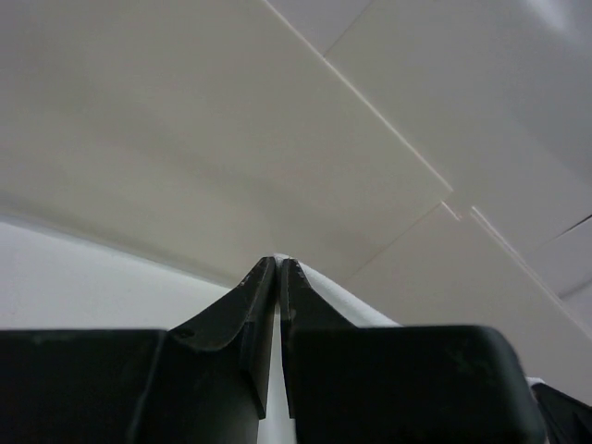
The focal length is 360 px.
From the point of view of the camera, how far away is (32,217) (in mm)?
643

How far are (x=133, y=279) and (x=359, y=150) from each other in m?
0.526

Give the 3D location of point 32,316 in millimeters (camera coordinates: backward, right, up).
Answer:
(-530, -381, -133)

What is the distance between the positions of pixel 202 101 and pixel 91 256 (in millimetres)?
360

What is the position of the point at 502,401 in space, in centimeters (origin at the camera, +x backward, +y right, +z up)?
(-3.0, 1.8, -1.5)

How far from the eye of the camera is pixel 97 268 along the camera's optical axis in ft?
2.190

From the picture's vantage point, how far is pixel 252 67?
0.572 metres

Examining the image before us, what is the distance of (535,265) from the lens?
86.1cm

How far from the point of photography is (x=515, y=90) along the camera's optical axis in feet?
2.366

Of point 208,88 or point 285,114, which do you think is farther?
point 285,114

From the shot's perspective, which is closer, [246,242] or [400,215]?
[246,242]

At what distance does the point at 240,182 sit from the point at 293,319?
659mm

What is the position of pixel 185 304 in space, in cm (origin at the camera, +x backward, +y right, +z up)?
(-76.0, -21.9, -16.4)

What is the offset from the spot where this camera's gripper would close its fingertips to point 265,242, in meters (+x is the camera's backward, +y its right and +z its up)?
(-0.726, -0.054, -0.021)

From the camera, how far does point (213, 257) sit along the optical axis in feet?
2.829

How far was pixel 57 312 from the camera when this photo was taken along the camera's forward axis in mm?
561

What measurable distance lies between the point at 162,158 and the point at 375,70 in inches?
16.29

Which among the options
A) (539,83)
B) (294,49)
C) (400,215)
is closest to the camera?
(294,49)

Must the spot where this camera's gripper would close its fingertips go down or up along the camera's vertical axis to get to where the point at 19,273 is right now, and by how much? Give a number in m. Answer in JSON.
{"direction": "down", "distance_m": 0.056}

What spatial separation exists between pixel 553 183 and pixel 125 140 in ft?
3.134

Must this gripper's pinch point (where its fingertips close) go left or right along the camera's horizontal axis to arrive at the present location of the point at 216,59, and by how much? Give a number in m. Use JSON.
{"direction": "left", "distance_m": 0.106}

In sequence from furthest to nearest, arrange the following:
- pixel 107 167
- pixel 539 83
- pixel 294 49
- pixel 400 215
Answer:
pixel 400 215, pixel 539 83, pixel 107 167, pixel 294 49

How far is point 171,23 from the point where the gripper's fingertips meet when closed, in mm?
487

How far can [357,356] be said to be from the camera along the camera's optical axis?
32 millimetres

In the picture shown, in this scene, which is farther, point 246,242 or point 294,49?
point 246,242

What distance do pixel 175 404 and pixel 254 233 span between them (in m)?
0.807

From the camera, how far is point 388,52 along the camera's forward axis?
632 millimetres
